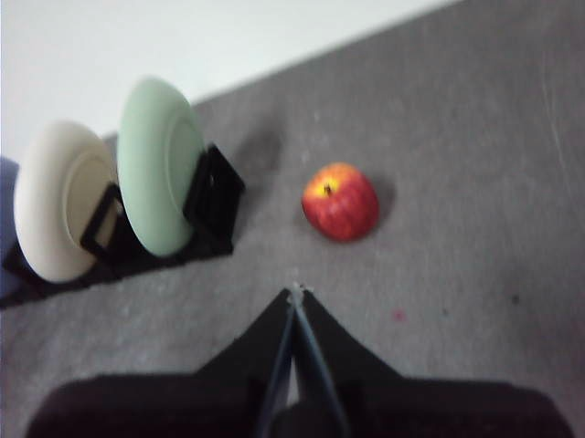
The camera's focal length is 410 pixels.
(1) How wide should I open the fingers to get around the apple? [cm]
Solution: 8cm
